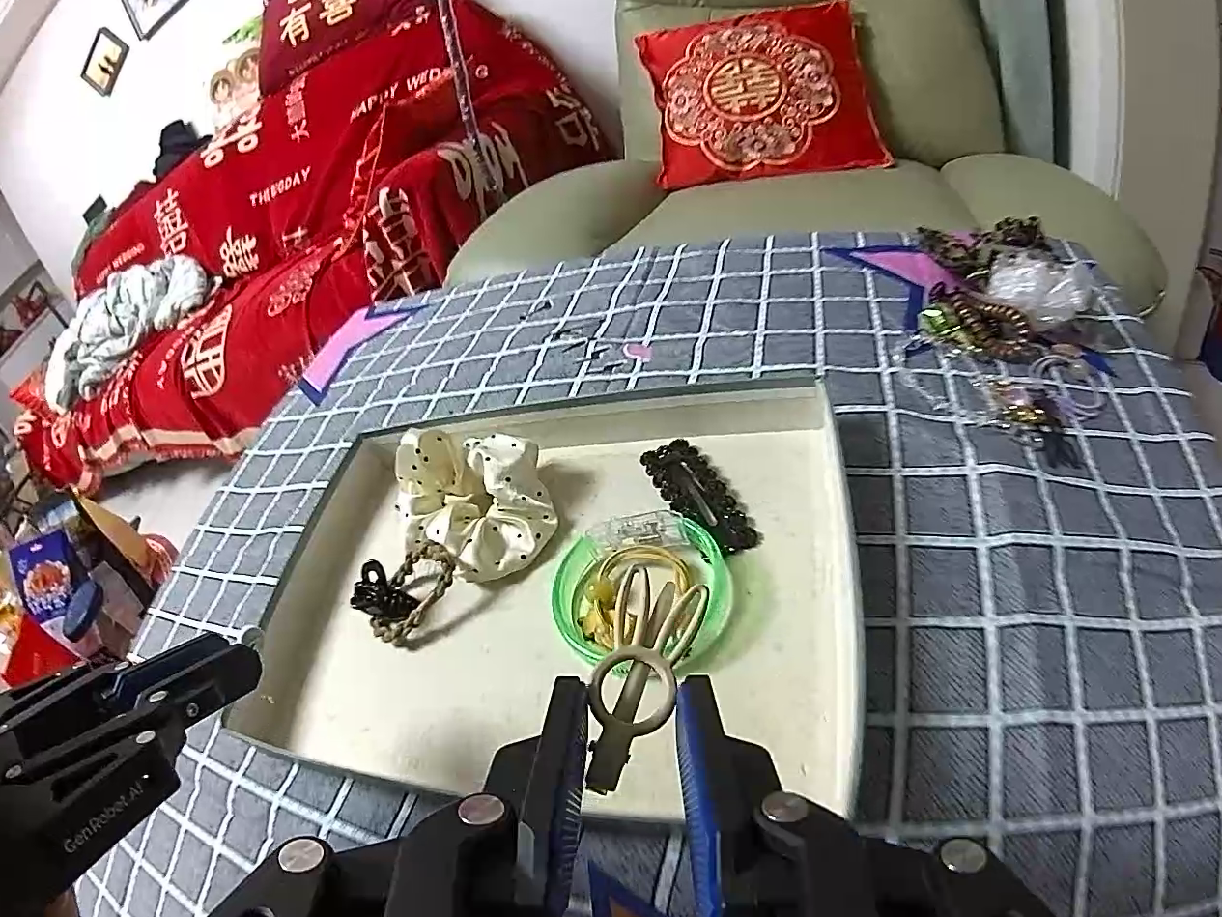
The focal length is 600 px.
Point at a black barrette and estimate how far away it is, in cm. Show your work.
Pixel: (700, 488)
Edges: (680, 515), (727, 479)
Size in the image = √((727 − 680)² + (515 − 479)²) = 59 px
Physical size ≈ 3.0 cm
Distance from the camera = focal length × physical size / size in the image = 600 × 3.0 / 59 = 30.5 cm
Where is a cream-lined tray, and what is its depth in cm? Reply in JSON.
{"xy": [847, 564], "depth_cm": 21.7}
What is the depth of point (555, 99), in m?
1.210
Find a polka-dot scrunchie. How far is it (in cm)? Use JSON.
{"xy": [478, 496], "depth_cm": 30.5}
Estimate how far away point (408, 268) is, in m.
0.934
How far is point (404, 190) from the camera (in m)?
0.823
